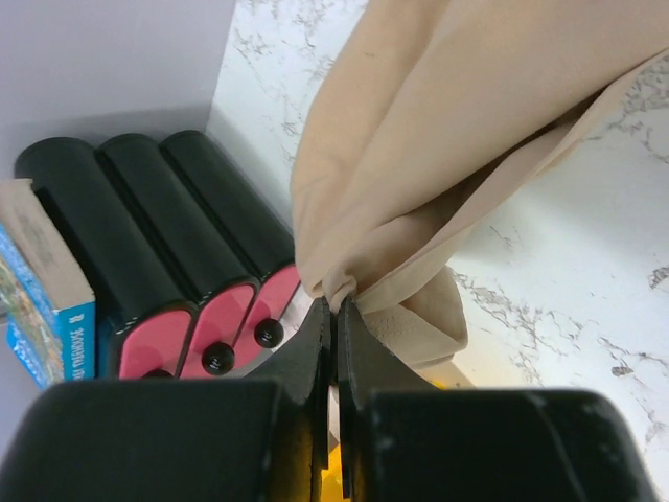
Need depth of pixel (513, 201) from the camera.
Close to 10.0 inches.

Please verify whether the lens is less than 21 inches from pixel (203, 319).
Yes.

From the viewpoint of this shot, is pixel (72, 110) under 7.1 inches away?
No.

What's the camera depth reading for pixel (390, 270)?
6.5 inches.

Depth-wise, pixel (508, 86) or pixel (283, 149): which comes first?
That's pixel (508, 86).

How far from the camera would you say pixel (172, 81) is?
15.4 inches.

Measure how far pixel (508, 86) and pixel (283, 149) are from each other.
Around 9.7 inches.

